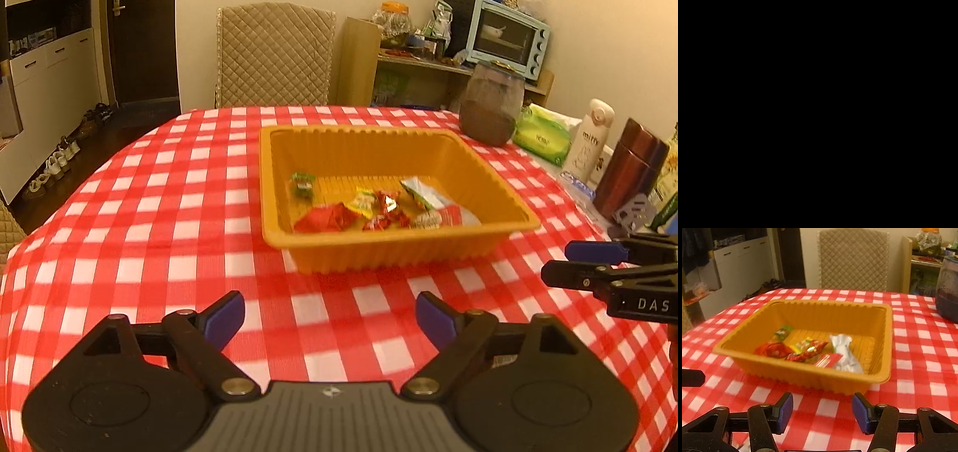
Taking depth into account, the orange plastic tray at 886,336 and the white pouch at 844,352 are 7 cm apart.
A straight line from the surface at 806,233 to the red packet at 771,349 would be 125 cm long.
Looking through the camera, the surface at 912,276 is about 117 cm away.
